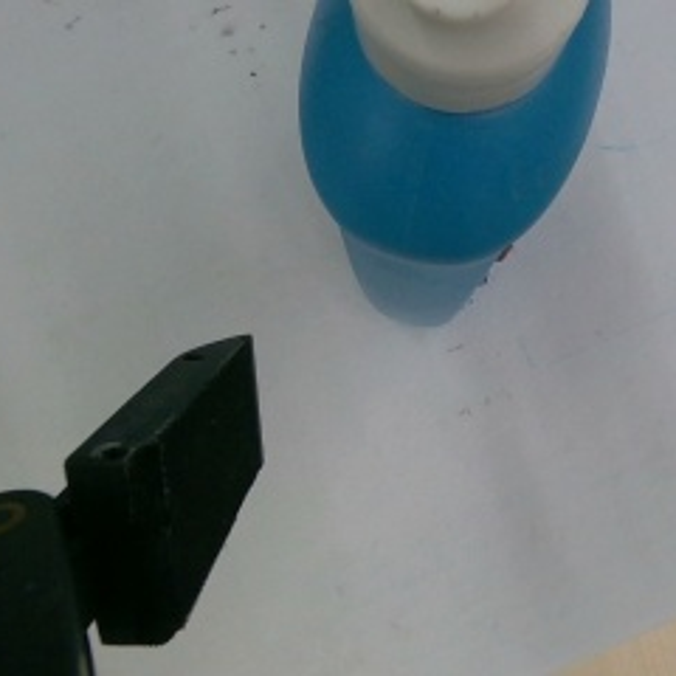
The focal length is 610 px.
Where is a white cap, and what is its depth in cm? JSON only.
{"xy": [463, 52], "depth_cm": 8.0}
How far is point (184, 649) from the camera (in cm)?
25.5
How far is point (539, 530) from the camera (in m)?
0.260
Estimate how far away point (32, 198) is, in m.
0.262
